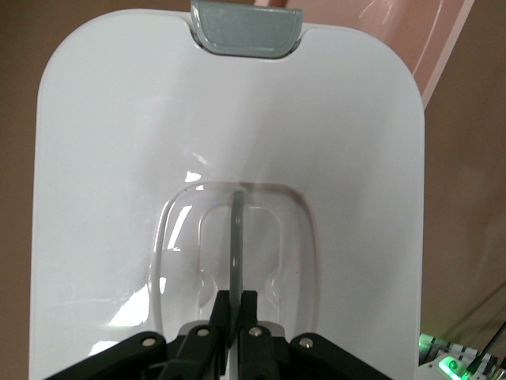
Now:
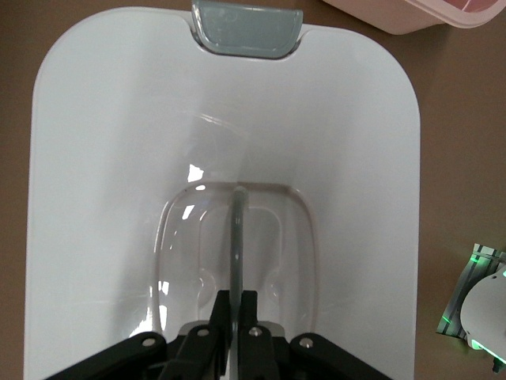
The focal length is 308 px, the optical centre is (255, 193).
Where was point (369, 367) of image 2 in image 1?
on the gripper
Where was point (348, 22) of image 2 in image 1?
hidden
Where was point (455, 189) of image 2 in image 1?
hidden
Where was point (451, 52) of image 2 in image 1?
hidden
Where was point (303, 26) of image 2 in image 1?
moved
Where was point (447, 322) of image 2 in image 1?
out of view
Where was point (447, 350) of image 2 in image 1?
out of view
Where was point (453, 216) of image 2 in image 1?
hidden
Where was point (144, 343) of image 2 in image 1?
on the gripper
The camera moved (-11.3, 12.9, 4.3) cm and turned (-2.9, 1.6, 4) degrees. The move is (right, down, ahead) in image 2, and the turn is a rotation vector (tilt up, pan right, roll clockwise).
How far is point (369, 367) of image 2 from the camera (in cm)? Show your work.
Same point in image 1: it moves with the camera, so can't triangulate
Estimated depth ≈ 9.6 cm
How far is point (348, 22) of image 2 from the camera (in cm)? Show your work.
Same point in image 1: hidden, so can't triangulate
Estimated depth ≈ 44.5 cm
